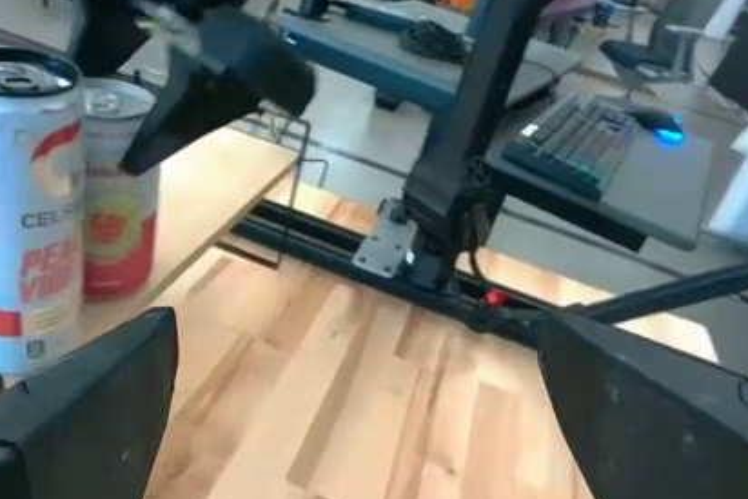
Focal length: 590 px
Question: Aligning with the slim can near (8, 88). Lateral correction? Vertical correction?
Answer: 0.130 meters to the left and 0.030 meters up, roughly.

